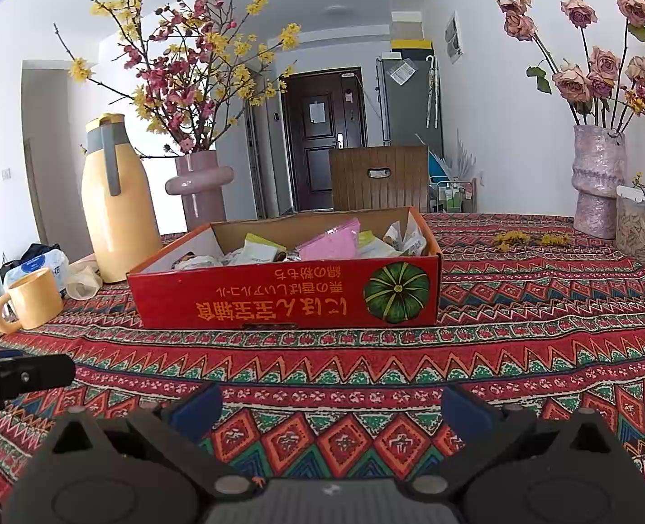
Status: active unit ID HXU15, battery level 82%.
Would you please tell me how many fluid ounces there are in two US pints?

There are 32 US fluid ounces in two US pints.

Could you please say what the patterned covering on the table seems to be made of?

It seems to be made of woven fabric.

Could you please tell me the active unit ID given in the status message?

The active unit ID is HXU15.

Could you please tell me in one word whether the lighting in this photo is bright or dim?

Bright

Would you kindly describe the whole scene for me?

A table covered with a colourful geometric-patterned cloth holds an open box of assorted items, a tall jug, a mug and vases of flowers. Behind it are a chair, white walls and a dark door. Dark gripper parts are visible along the bottom edge of the photo.

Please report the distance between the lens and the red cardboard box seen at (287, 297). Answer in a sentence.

From the lens, the red cardboard box seen at (287, 297) is about 0.30m away.

